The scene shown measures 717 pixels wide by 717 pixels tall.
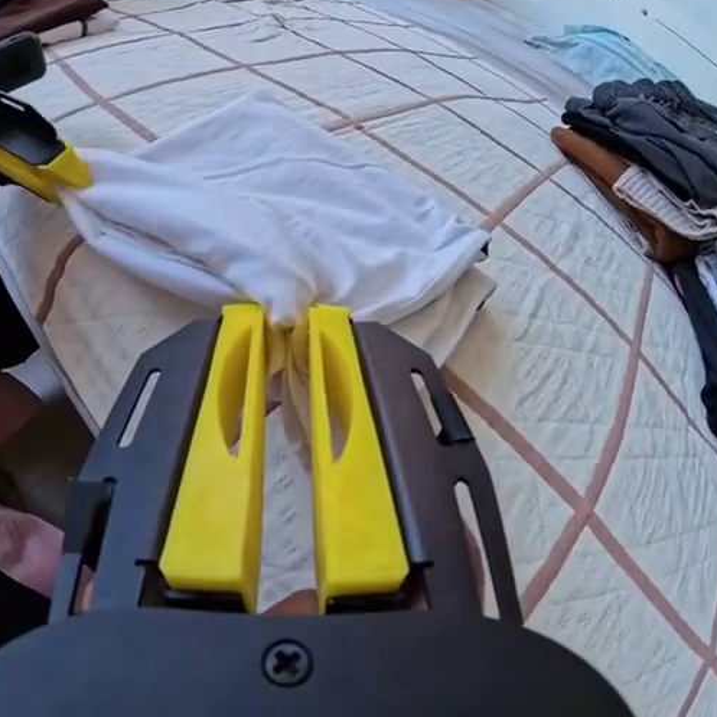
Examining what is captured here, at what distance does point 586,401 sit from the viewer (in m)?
0.295

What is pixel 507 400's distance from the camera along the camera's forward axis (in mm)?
271

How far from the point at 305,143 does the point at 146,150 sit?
0.449ft

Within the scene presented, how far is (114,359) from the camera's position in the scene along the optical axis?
0.786 ft

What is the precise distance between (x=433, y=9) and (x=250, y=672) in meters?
1.653

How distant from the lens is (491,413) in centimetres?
26.2

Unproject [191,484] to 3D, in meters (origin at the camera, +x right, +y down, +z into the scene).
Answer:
(-0.031, 0.024, 0.069)

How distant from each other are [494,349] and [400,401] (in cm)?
21.9

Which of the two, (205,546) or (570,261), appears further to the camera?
(570,261)

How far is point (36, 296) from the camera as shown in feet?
0.864

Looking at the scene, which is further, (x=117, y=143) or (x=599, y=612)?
(x=117, y=143)

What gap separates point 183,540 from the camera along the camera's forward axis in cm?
6.1

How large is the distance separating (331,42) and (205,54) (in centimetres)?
24.7

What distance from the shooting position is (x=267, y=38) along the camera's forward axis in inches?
20.82

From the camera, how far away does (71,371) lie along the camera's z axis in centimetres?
25.2

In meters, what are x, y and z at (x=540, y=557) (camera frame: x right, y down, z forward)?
(0.114, 0.118, 0.220)

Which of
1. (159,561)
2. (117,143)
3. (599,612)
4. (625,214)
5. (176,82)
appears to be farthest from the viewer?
(625,214)

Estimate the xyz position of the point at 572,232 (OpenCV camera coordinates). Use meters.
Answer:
(0.254, -0.144, 0.436)

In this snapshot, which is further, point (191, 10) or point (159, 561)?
point (191, 10)

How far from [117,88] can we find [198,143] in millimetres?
193

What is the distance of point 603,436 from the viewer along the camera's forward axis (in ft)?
0.925

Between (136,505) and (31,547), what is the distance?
0.477 meters

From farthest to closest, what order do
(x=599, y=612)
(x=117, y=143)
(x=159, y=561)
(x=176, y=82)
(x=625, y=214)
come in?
(x=625, y=214) → (x=176, y=82) → (x=117, y=143) → (x=599, y=612) → (x=159, y=561)
